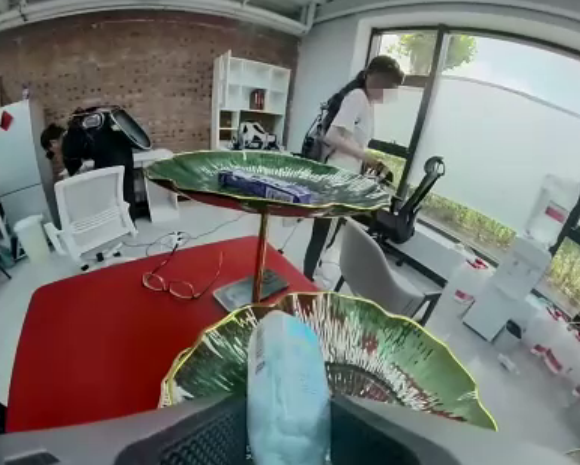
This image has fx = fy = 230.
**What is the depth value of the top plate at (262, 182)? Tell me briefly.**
168 millimeters.

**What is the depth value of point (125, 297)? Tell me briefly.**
381 millimeters.

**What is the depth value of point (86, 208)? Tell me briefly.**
1203 millimeters.

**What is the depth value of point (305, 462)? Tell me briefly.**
60 millimeters.

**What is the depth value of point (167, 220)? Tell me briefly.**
2600 millimeters.

